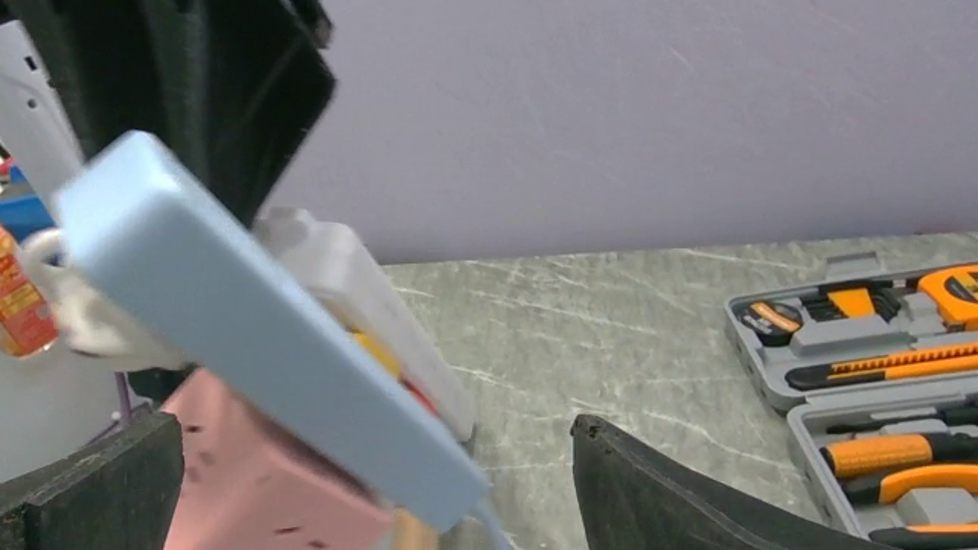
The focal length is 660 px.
The pink power strip seen at [278, 521] within 1.4 inches of the fingers' ends?
[A] No
[B] Yes
A

